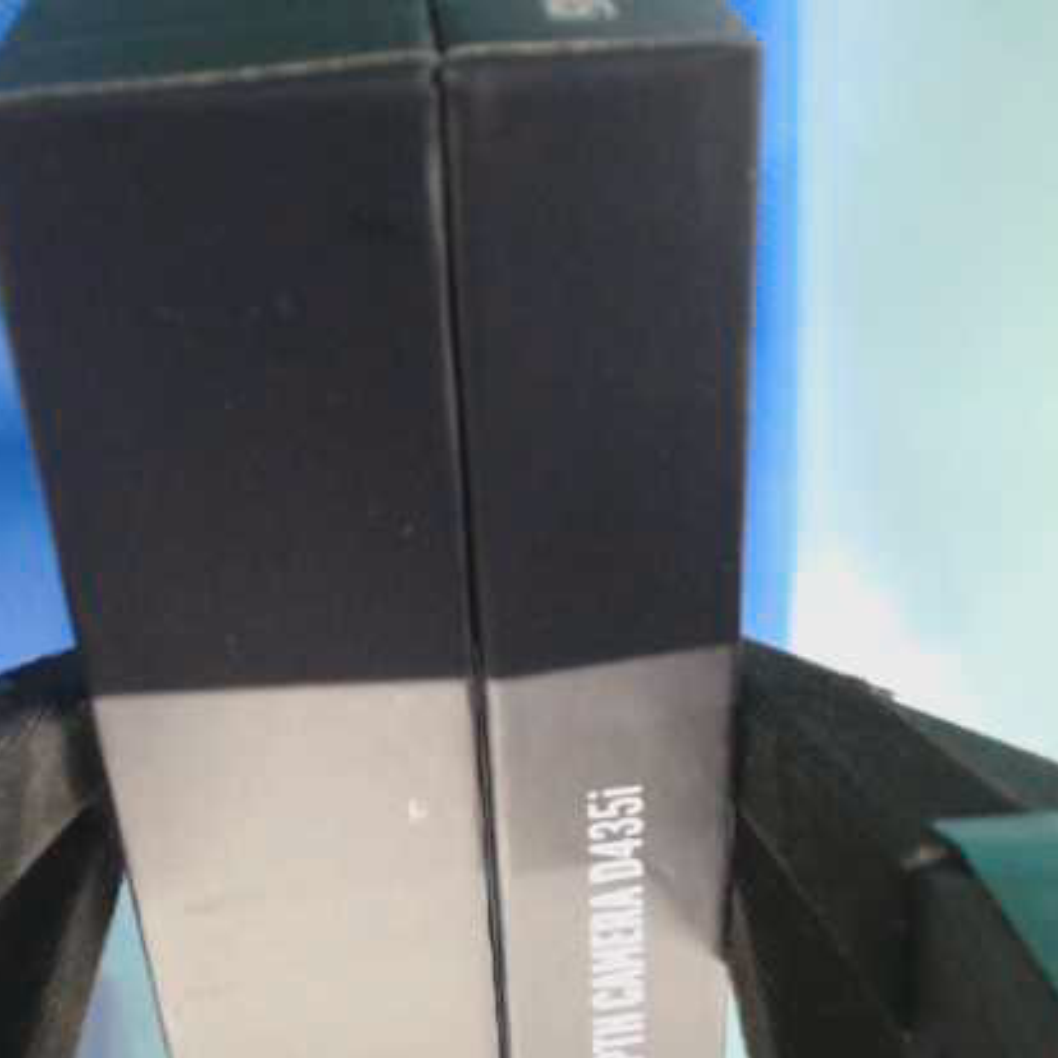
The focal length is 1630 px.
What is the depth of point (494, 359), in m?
0.113
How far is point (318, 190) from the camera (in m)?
0.105
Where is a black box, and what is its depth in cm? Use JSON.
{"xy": [210, 172], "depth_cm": 10.4}
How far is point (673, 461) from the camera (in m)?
0.119
